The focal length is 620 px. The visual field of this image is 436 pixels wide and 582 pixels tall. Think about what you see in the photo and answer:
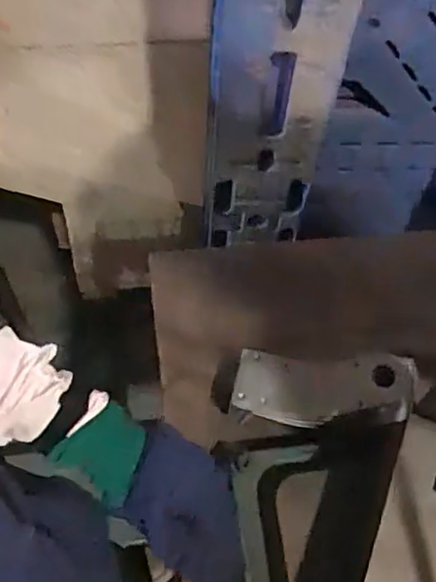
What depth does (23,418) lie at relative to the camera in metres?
0.43

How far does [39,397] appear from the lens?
0.43 meters

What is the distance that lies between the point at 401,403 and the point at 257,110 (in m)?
0.41

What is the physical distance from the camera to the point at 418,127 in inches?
38.71

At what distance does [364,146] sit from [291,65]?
1.087 ft

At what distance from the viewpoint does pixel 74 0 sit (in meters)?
0.81

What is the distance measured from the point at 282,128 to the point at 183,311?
0.28 metres

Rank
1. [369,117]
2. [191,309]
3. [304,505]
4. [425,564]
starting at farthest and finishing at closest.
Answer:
[369,117] → [191,309] → [304,505] → [425,564]

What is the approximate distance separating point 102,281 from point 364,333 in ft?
2.59

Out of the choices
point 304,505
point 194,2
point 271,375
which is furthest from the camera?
point 194,2

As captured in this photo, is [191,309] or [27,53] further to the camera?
[27,53]

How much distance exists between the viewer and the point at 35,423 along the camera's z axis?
0.43 meters

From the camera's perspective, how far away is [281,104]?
2.545ft

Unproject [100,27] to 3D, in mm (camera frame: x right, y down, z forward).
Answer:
(-156, -342, 852)

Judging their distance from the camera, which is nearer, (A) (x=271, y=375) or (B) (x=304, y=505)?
(B) (x=304, y=505)

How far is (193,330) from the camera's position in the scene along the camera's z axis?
0.69 meters

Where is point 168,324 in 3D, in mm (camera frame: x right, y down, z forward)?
(-56, 40, 694)

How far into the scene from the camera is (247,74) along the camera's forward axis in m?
0.76

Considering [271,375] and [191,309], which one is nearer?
[271,375]

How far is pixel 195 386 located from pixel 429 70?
57.2 cm

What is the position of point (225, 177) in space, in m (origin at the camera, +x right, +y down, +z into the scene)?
(0.010, -0.155, 0.885)

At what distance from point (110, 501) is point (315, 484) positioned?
0.626 ft

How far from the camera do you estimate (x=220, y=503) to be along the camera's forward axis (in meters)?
0.46
